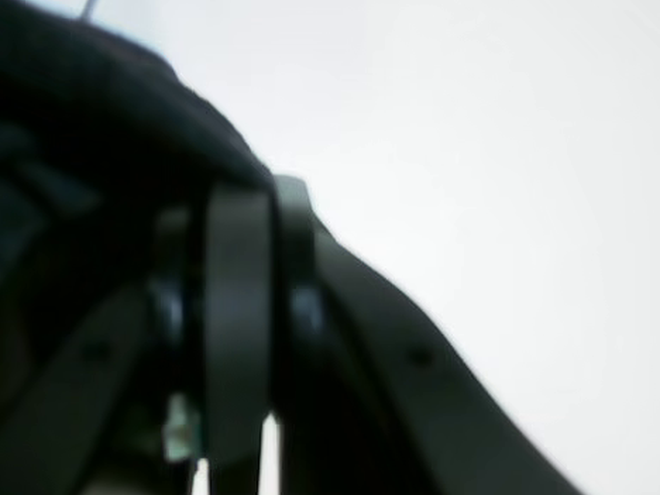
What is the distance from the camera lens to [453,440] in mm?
72

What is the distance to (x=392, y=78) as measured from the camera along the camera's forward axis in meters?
0.176

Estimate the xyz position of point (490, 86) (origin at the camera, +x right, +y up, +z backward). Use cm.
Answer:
(3.7, 3.7, -19.0)

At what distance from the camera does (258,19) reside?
0.158m

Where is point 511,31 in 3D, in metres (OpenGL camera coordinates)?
(0.042, 0.050, -0.192)

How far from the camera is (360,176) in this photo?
0.174m

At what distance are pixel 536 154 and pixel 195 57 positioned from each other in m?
0.092

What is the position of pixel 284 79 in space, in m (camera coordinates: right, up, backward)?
(-0.010, 0.034, -0.162)

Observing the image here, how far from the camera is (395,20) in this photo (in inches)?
6.88

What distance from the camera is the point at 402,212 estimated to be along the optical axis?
0.181m

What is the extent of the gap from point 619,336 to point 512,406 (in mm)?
41

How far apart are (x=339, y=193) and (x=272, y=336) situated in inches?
3.09

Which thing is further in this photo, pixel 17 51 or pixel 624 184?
pixel 624 184

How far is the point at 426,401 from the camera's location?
0.252 ft

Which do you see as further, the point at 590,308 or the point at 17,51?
the point at 590,308

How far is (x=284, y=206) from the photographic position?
0.108 m

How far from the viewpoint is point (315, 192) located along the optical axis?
168mm

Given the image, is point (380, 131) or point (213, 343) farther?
point (380, 131)

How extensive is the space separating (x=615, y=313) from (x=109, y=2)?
156 millimetres
